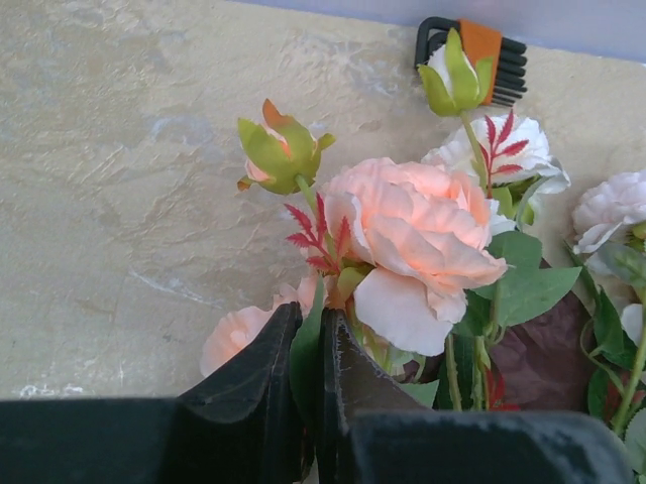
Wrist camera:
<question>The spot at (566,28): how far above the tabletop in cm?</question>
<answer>1.8cm</answer>
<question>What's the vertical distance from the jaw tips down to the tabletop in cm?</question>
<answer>8.5cm</answer>
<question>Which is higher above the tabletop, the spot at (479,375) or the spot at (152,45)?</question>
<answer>the spot at (479,375)</answer>
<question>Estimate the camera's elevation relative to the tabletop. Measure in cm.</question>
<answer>23.4cm</answer>
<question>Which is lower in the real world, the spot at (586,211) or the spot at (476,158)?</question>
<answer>the spot at (586,211)</answer>
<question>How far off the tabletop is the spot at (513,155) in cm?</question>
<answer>5.9cm</answer>
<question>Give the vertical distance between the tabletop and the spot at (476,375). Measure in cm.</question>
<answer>2.7cm</answer>
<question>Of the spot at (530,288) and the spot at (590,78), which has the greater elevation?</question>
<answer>the spot at (530,288)</answer>
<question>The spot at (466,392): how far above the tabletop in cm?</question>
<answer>2.2cm</answer>
